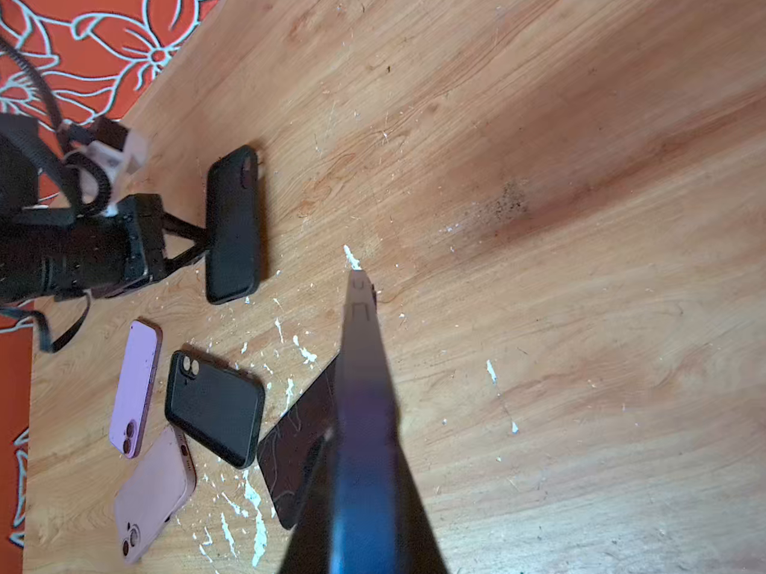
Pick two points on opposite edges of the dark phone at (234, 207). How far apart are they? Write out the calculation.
Physical size ~ 15.5 cm
Edges: (234, 151), (234, 299)
Apparent size = 299 - 151 = 148 px
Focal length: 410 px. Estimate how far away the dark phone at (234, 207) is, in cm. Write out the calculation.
Depth = focal length * physical size / apparent size = 410 * 15.5 / 148 = 42.9 cm
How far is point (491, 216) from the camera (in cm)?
28.4
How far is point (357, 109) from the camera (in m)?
0.38
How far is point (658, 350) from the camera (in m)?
0.22
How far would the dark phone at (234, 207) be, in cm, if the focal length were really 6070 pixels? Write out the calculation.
Depth = focal length * physical size / apparent size = 6070 * 15.5 / 148 = 635.7 cm
